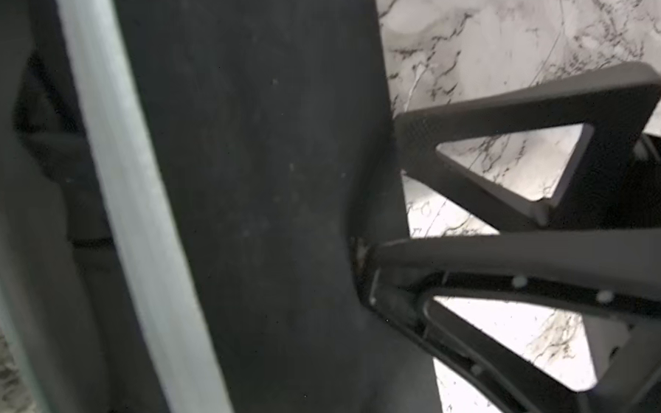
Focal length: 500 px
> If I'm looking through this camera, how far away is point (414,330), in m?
Roughly 0.104 m from the viewpoint.
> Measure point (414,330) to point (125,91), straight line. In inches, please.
Approximately 2.7 in.
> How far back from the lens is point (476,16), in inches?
Somewhere near 8.4 in.
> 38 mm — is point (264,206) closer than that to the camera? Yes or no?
No
